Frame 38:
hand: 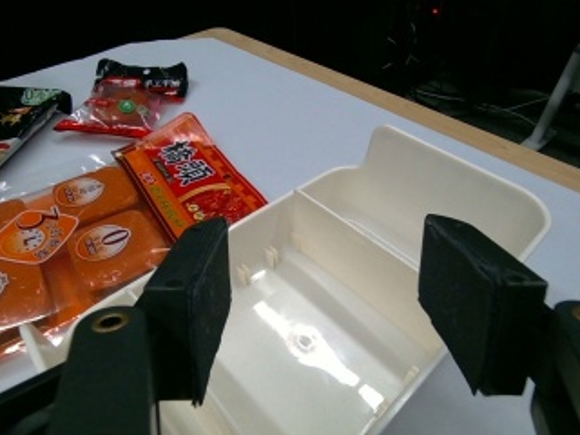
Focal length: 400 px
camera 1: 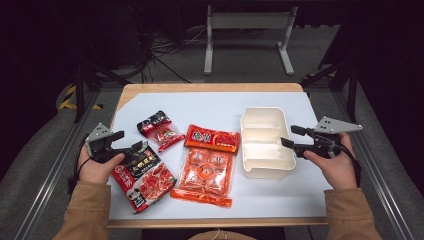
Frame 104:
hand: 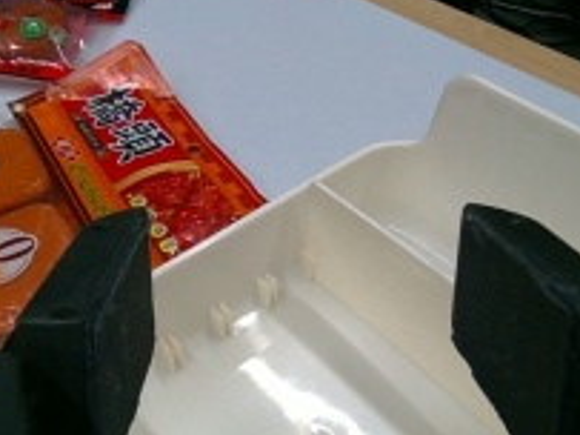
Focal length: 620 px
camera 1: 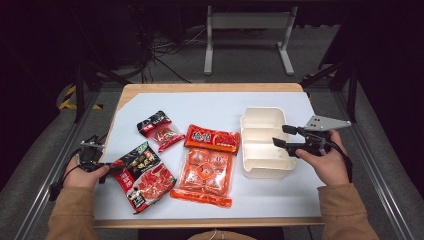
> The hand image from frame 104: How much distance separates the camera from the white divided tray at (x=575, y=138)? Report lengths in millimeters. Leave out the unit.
232
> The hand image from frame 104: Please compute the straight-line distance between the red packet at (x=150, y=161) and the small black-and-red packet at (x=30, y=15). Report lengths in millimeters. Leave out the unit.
166
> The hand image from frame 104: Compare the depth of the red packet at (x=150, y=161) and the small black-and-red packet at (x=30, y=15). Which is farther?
small black-and-red packet
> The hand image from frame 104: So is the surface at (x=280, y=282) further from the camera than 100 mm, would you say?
Yes.
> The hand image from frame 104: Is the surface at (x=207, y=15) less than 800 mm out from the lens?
Yes.
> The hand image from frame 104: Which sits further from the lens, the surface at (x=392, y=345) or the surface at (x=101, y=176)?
surface at (x=101, y=176)
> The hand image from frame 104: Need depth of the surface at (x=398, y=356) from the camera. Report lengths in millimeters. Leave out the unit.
260
